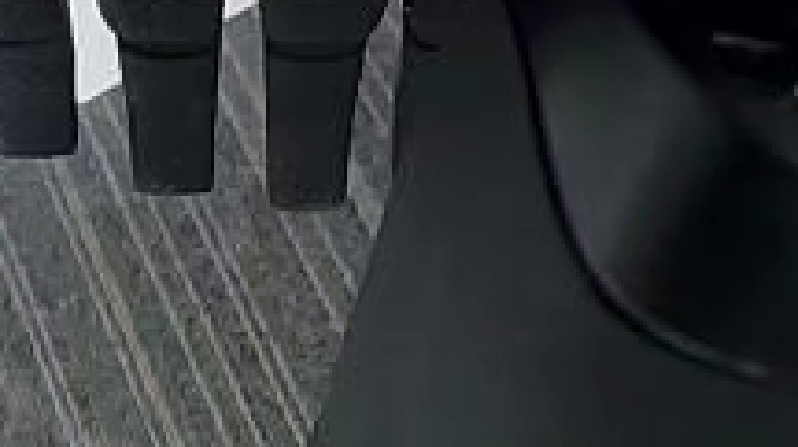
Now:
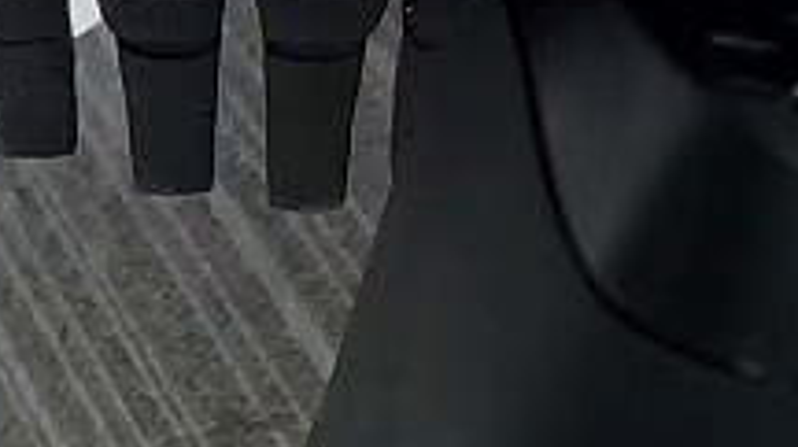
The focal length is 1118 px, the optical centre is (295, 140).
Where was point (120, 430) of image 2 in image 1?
[239, 432]
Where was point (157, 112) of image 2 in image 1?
on the gripper
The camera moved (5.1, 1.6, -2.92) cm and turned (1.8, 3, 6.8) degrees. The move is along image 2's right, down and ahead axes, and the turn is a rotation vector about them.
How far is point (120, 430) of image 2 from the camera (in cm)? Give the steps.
Same point in image 1: (239, 432)
Lens distortion: small
Corrected for the turn = (239, 432) rotated by (-1.8, -3, -6.8) degrees = (217, 479)
Parallax in x = 217 - 120 = 97 px
Pixels from centre = 217 - 295 = -78 px
Depth = (focal length * move right - pixels from centre * move ahead) / parallax = (1118 * 5.1 - (-78) * (-2.92)) / 97 = (5701.8 - 227.76) / 97 = 5474.04 / 97 = 56.4 cm
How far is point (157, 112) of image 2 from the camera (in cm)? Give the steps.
Same point in image 1: it moves with the camera, so can't triangulate
Depth ≈ 15.3 cm
